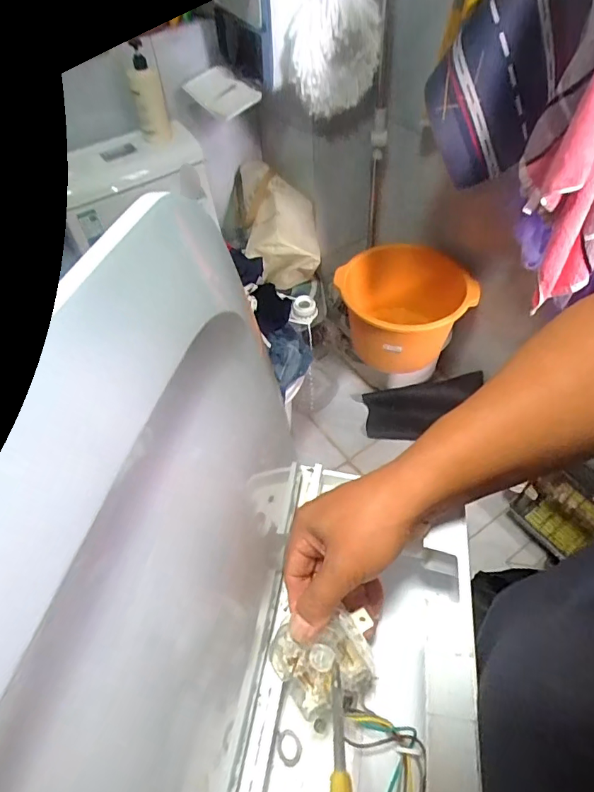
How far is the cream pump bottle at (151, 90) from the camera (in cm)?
94.9
